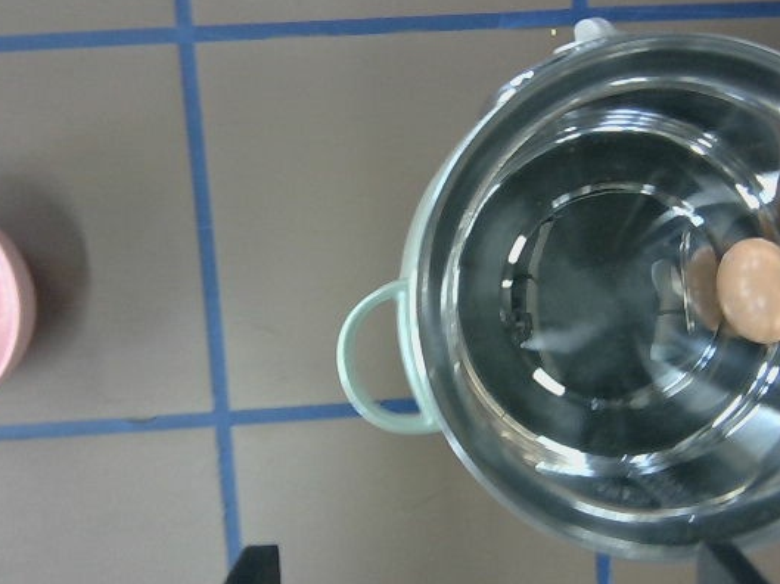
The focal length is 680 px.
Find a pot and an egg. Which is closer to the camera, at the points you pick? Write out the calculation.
Pot: pixel (577, 363), depth ~ 40.9 cm
Egg: pixel (760, 286), depth ~ 36.9 cm
Compare the depths: 36.9 < 40.9
Closer: egg
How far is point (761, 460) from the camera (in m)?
0.356
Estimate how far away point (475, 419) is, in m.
0.311
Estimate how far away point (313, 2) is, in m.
0.417
